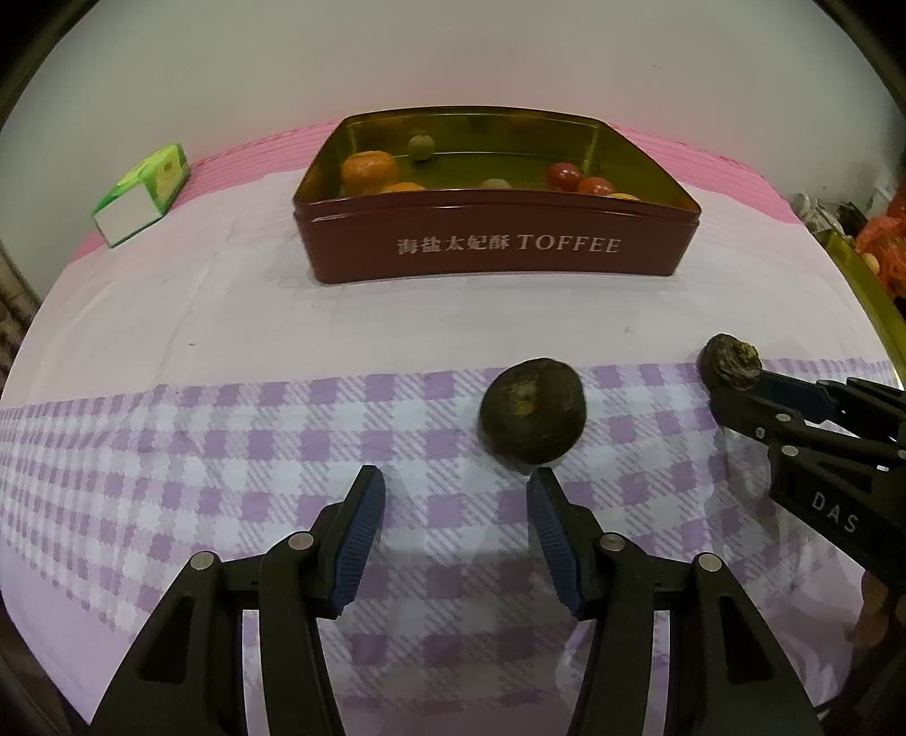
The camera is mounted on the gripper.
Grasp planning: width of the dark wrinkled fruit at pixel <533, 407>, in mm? 37
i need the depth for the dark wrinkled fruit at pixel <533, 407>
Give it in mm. 115
